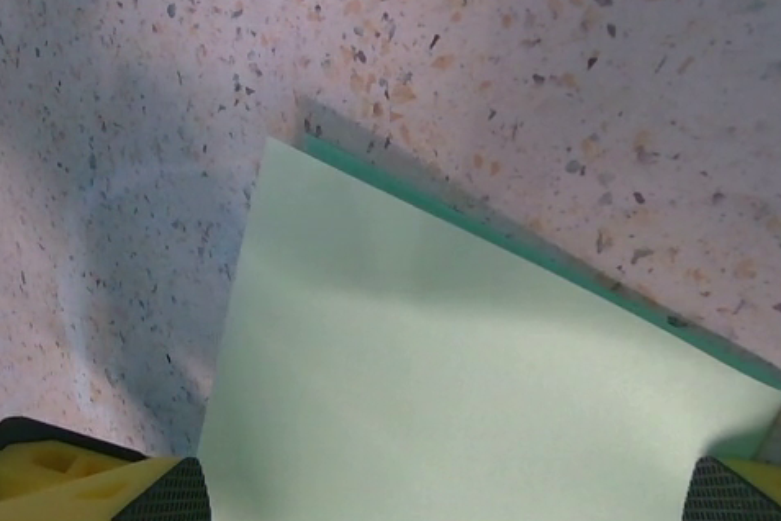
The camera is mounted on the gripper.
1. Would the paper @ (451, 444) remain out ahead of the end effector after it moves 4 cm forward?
No
